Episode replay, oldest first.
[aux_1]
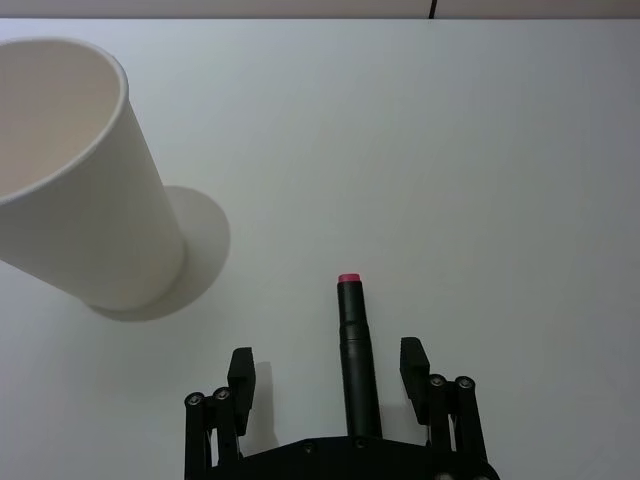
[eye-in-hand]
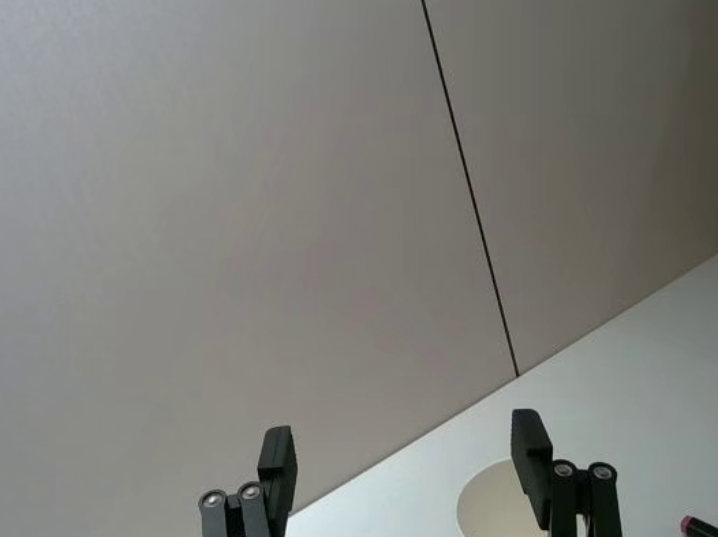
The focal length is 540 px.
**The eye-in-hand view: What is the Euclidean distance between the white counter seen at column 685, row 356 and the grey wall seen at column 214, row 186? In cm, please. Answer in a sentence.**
The white counter seen at column 685, row 356 and the grey wall seen at column 214, row 186 are 53.2 centimeters apart.

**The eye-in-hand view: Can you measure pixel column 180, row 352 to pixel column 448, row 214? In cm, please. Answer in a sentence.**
The direct distance between pixel column 180, row 352 and pixel column 448, row 214 works out to 29.9 centimeters.

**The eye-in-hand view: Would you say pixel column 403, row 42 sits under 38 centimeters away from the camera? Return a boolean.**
false

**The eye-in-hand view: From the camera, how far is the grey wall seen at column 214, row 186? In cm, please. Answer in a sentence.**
The grey wall seen at column 214, row 186 is at a depth of 47.0 centimeters.

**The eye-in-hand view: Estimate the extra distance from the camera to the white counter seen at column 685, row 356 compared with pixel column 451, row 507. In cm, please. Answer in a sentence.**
From the viewpoint, the white counter seen at column 685, row 356 is farther than pixel column 451, row 507 by approximately 9.4 centimeters.

